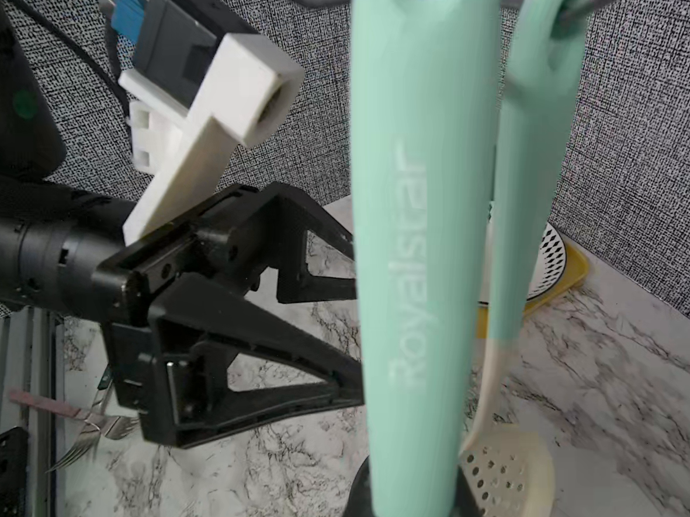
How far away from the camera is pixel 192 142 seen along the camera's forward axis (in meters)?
0.146

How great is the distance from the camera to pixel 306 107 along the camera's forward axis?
2.364 ft

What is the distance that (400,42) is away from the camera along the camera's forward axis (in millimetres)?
42

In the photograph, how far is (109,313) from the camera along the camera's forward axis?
0.155 meters

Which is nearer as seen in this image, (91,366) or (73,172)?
(91,366)

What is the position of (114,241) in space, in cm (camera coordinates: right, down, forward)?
(-9.0, -0.6, 17.7)

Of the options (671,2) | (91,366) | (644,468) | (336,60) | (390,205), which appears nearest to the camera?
(390,205)

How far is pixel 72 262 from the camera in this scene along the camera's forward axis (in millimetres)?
178

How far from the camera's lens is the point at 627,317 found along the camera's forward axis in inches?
18.65

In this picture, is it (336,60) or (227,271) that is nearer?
(227,271)

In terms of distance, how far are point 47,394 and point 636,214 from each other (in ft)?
2.664

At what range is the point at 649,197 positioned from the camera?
0.462 metres

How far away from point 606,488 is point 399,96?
0.460m

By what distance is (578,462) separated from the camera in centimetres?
36.9

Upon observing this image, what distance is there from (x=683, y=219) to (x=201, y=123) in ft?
1.811

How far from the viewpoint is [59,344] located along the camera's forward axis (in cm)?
63.3

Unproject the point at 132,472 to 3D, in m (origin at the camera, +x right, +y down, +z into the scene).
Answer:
(-0.223, 0.218, 0.468)

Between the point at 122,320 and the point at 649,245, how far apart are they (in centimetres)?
59.6

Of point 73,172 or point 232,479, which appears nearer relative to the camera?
point 232,479

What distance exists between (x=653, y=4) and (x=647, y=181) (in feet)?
0.627

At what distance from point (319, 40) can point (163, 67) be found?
23.38 inches

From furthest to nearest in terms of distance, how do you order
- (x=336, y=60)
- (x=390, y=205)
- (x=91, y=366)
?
(x=336, y=60)
(x=91, y=366)
(x=390, y=205)

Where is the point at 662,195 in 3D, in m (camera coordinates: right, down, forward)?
(0.412, -0.077, 0.445)
